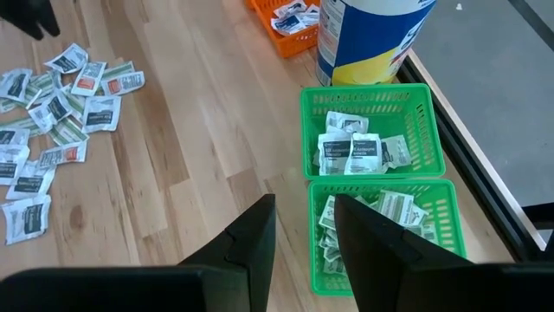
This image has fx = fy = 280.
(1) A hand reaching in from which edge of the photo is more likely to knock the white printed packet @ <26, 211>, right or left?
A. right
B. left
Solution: B
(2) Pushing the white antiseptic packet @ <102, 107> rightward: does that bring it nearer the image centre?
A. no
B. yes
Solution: B
